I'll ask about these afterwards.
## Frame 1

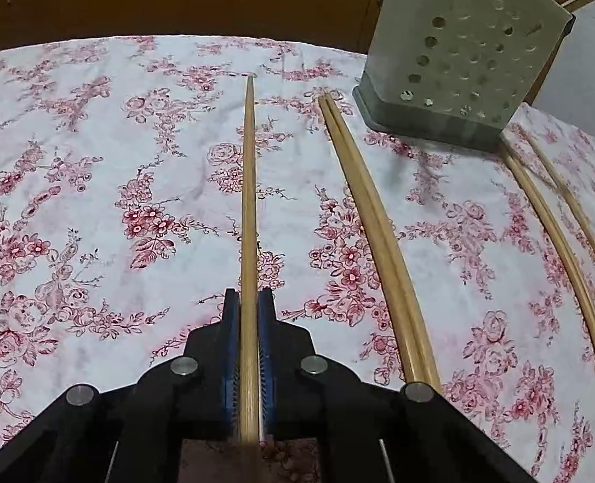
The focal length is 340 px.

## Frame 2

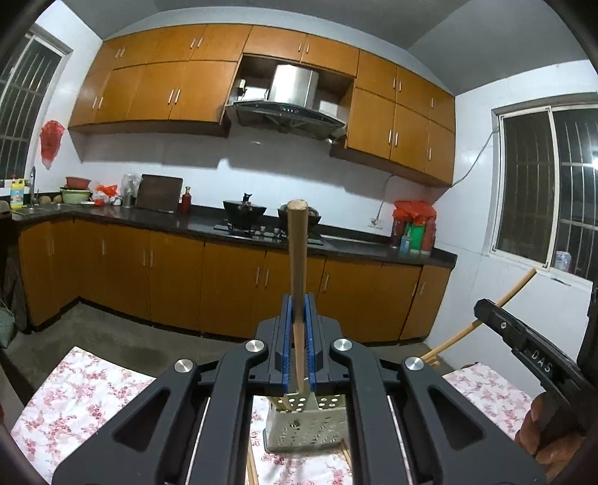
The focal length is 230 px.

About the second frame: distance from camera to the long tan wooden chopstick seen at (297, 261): 0.095 m.
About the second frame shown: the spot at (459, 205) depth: 1.684 m.
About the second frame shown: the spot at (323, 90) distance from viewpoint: 1.769 m.
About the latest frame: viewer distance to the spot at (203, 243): 1.315 m.
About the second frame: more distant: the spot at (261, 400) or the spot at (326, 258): The spot at (326, 258).
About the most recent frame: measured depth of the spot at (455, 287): 1.617 m.
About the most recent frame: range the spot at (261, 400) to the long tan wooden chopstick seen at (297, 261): 0.430 m.
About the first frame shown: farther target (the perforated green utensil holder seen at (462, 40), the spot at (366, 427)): The perforated green utensil holder seen at (462, 40).
